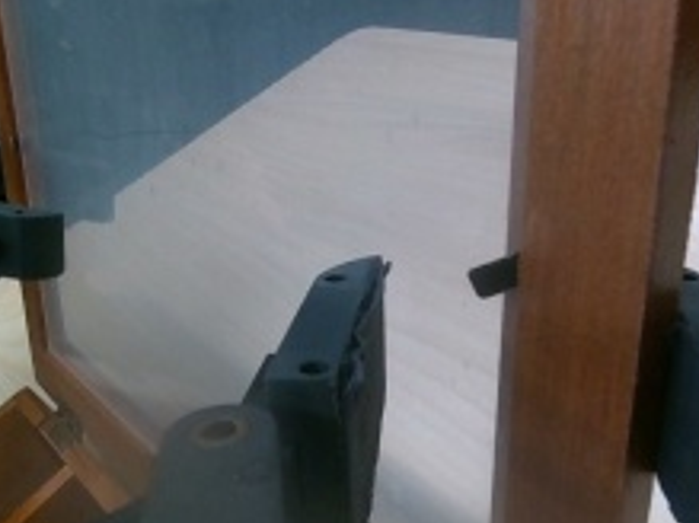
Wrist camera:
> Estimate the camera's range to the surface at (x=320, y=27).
It's about 13.0 centimeters away.
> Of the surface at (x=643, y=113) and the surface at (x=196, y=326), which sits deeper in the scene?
It's the surface at (x=196, y=326).
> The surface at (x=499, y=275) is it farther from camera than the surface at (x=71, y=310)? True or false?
false
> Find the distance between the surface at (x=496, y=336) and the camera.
It's roughly 8.9 centimeters from the lens.
